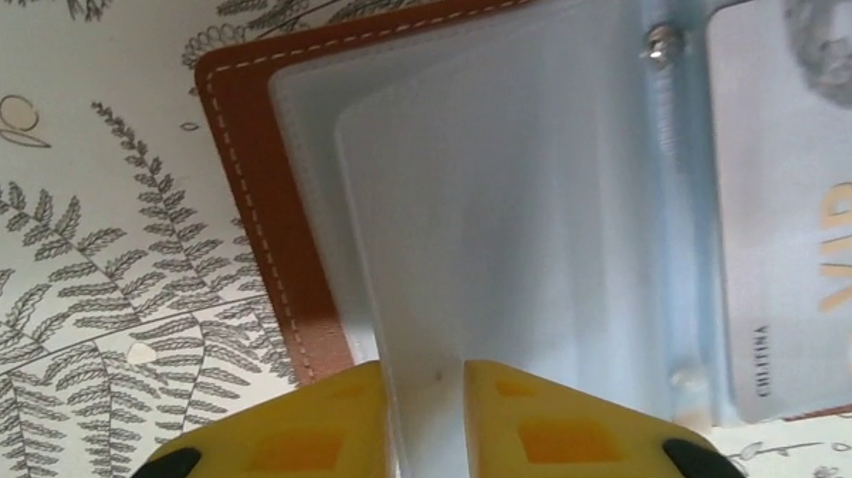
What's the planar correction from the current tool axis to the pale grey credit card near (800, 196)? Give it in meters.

Move the gripper 0.067 meters right and 0.026 meters up.

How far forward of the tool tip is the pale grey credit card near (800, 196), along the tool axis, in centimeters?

Approximately 1.9 centimeters.

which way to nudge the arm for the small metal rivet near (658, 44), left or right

Right, I think.

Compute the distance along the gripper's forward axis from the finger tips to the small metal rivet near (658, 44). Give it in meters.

Estimated 0.027 meters.

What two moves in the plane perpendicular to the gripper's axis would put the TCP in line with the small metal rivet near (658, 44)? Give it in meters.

Aligning the claw with the small metal rivet near (658, 44) in the gripper's frame takes 0.039 meters right and 0.052 meters up.

